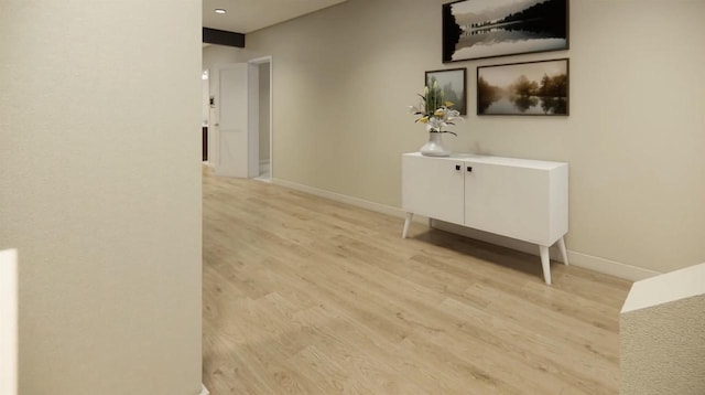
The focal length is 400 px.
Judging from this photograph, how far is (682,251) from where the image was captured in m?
2.55

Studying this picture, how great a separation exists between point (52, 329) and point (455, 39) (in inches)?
138

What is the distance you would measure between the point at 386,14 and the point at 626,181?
280 centimetres

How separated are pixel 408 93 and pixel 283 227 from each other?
1858mm

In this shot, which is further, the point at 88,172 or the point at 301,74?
the point at 301,74

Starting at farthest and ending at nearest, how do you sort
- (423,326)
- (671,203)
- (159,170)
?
(671,203) > (423,326) > (159,170)

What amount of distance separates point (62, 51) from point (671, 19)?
3.16 m

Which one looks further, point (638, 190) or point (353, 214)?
point (353, 214)

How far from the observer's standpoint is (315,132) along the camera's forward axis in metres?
5.44

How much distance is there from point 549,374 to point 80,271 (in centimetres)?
183

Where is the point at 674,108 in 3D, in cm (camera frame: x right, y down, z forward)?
(201, -55, 250)

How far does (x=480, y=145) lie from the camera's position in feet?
11.6

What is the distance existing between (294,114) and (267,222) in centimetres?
216

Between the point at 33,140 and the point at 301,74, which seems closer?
the point at 33,140

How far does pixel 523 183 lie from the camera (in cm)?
275

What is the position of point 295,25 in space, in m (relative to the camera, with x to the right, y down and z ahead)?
(-0.79, -2.37, 5.55)

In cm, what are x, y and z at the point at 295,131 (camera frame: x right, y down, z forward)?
(-82, -95, 580)

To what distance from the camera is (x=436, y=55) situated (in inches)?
149

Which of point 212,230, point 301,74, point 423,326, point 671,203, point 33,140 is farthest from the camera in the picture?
point 301,74

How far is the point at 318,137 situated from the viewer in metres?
5.39

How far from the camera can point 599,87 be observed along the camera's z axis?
2.79 metres

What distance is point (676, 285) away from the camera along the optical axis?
68cm

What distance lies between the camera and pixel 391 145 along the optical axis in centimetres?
435
